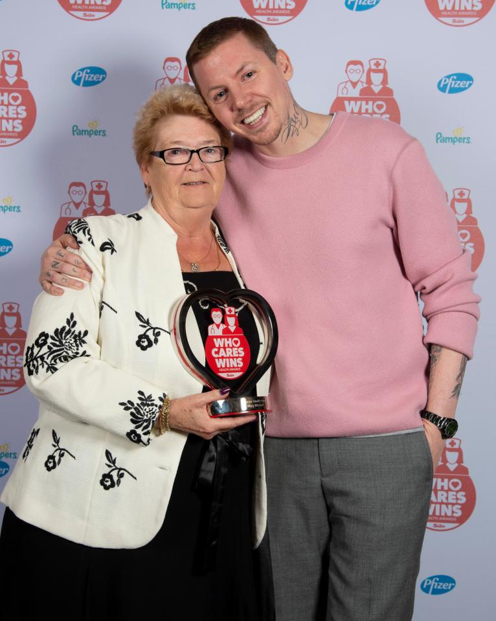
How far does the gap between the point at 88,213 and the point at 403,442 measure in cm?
135

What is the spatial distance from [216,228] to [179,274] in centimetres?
26

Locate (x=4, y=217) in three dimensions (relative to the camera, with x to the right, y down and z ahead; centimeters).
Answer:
(-83, -32, 243)

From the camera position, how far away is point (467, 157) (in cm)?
238

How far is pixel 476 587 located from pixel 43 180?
82.0 inches

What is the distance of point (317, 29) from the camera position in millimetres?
2357

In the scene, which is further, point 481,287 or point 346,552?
point 481,287

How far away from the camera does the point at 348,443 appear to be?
1.64 metres

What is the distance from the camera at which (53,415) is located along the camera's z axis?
1.55 metres

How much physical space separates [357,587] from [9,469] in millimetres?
1445

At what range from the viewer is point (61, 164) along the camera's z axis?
2.43m

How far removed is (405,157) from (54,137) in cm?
130

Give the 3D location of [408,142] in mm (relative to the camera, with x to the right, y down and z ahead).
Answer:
(370, -389, 1643)

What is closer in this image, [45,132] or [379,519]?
[379,519]

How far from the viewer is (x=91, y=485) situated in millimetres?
1471

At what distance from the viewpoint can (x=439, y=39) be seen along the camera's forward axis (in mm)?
2334

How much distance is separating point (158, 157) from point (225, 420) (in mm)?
640

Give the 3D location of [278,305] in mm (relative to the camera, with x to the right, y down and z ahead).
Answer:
(73, -11, 1688)

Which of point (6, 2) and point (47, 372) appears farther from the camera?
point (6, 2)

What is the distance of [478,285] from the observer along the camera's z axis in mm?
2422

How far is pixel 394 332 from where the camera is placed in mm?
1668
